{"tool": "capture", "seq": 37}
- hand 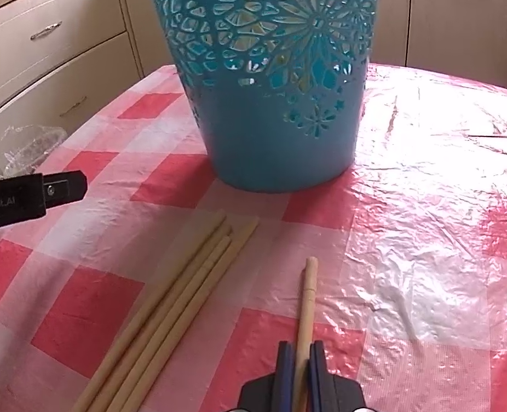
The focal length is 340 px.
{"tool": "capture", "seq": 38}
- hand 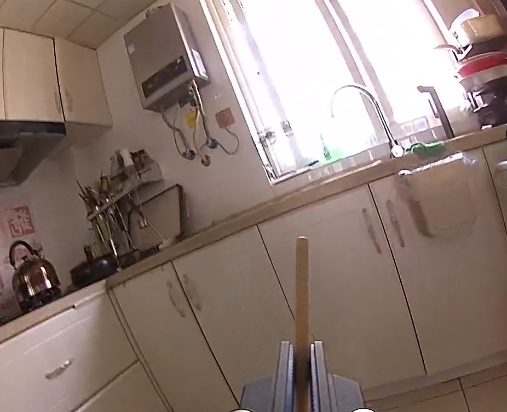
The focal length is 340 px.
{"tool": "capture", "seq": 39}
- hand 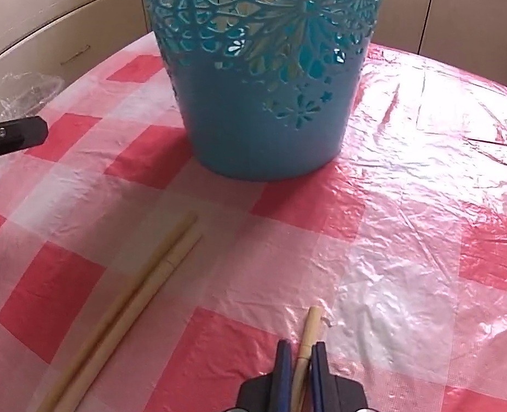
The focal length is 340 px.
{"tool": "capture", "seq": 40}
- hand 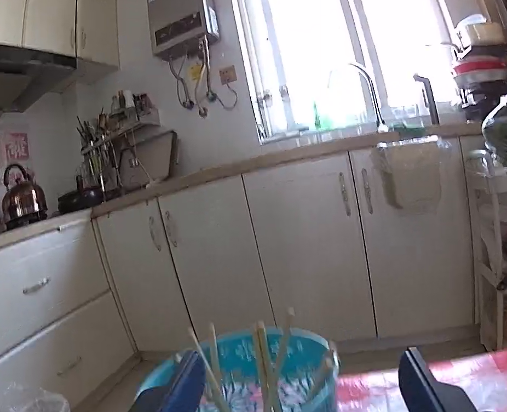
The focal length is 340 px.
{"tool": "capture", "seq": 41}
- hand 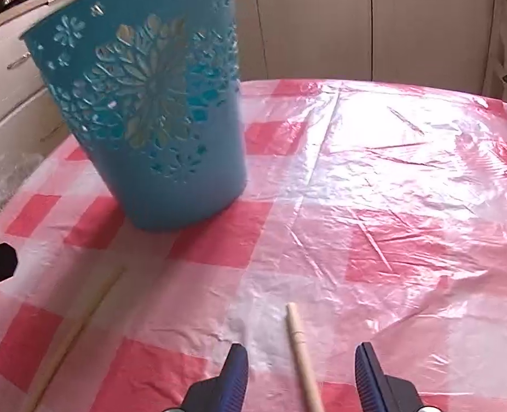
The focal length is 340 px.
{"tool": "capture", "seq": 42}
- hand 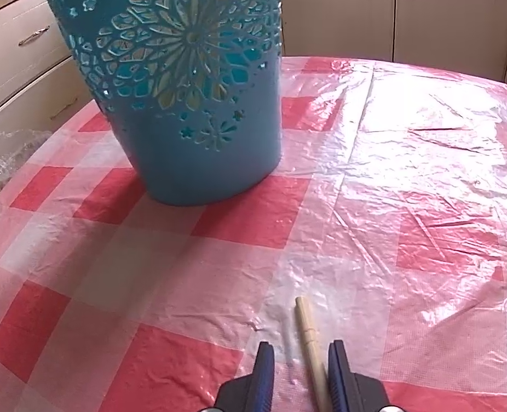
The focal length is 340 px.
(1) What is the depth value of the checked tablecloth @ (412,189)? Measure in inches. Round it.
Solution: 7 inches.
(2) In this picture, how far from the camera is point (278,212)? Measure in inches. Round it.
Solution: 7 inches.
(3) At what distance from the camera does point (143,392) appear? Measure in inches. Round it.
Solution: 5 inches.
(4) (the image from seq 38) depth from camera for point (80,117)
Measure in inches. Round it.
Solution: 67 inches.
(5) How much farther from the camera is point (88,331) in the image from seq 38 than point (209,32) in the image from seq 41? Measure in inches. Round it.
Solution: 40 inches.
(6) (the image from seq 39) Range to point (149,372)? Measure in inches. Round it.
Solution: 5 inches.
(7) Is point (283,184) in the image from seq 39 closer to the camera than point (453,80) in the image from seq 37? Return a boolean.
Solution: True
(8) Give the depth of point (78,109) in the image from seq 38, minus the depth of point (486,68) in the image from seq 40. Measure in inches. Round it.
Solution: 27 inches.
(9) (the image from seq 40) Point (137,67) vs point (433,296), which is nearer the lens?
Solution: Point (433,296).
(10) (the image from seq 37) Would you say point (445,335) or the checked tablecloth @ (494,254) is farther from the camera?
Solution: The checked tablecloth @ (494,254).
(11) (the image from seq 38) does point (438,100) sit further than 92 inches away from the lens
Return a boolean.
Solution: False
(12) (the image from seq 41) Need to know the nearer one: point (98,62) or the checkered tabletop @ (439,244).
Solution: Point (98,62).
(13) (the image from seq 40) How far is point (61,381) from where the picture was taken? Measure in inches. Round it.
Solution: 40 inches.
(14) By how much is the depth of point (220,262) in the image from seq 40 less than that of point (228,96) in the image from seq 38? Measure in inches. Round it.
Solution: 17 inches.
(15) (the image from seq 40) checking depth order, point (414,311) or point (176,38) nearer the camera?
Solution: Point (414,311).
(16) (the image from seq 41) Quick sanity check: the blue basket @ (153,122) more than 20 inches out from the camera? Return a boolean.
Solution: False
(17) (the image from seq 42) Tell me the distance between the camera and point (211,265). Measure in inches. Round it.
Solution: 7 inches.
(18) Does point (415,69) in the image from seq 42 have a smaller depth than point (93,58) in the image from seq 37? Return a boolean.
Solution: True
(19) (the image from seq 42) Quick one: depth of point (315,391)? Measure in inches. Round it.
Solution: 4 inches.
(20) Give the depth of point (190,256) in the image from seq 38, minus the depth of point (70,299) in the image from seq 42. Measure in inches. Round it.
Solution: 41 inches.
